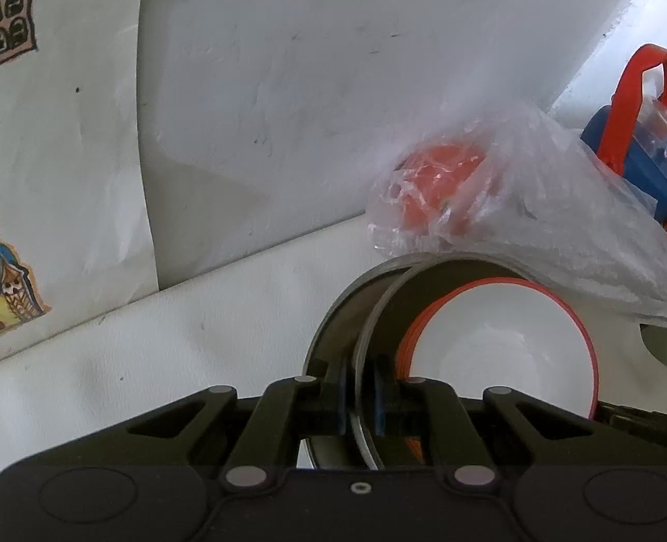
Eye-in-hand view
Of the spot at pixel (x=164, y=249) and the spot at pixel (x=284, y=504), the one farther from the camera is the spot at pixel (x=164, y=249).
The distance of the spot at pixel (x=267, y=371) from the spot at pixel (x=284, y=504) is about six inches.
The direct distance between the spot at pixel (x=259, y=261) and the spot at pixel (x=289, y=157) works out to three inches.
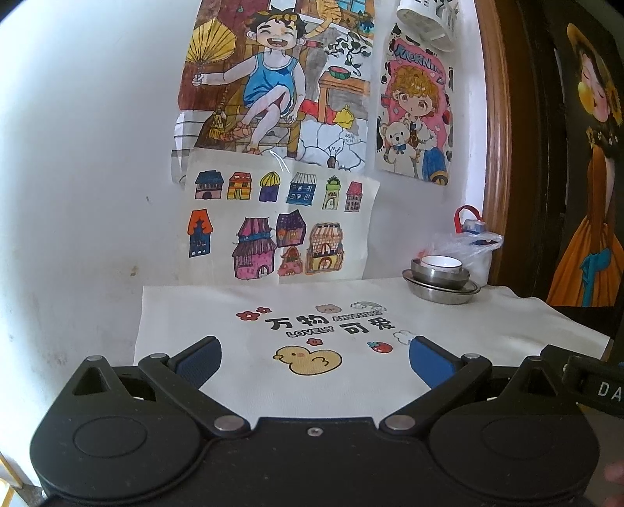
Of the spot at pixel (x=438, y=119) and the spot at pixel (x=339, y=146), the one farther from the camera is the spot at pixel (x=438, y=119).
The distance of the spot at pixel (x=518, y=156) from the spot at pixel (x=214, y=302) is about thirty-two inches.
The direct distance between the spot at pixel (x=438, y=119) and the spot at pixel (x=339, y=146) works out to thirteen inches.
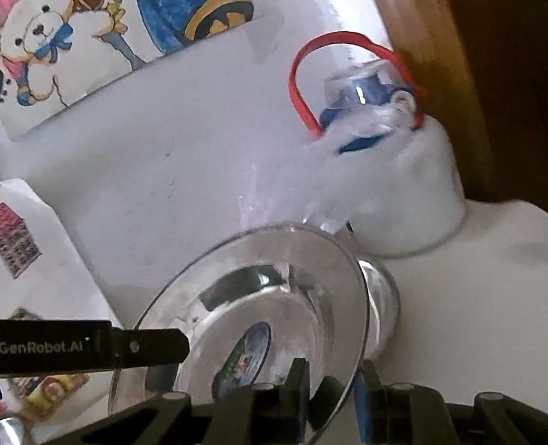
Of the spot at pixel (x=166, y=197) and the spot at pixel (x=437, y=360), the one farther from the camera is the spot at pixel (x=166, y=197).
The distance of the spot at pixel (x=205, y=110) from the spot at pixel (x=119, y=121) is about three inches.
The direct distance between the spot at pixel (x=201, y=91) and the spot at pixel (x=475, y=370) works out to thirteen inches.
